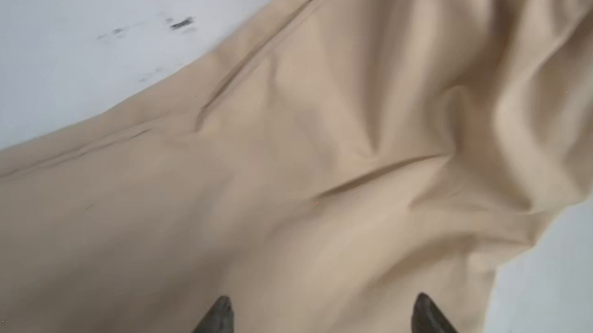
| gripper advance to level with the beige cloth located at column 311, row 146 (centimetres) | 16.5 |
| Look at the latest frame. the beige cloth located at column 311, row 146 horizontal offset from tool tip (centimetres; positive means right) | -0.5 |
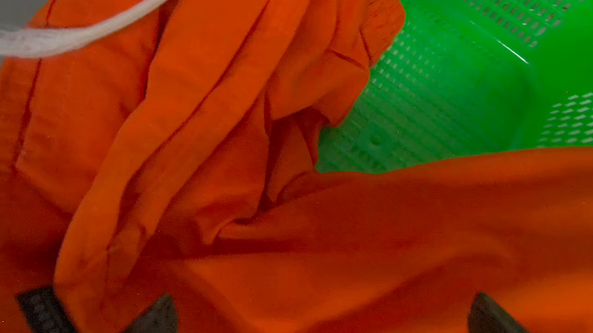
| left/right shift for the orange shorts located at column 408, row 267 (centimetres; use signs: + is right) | +4.1 |
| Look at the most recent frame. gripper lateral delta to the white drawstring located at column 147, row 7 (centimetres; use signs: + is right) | -7.1 |
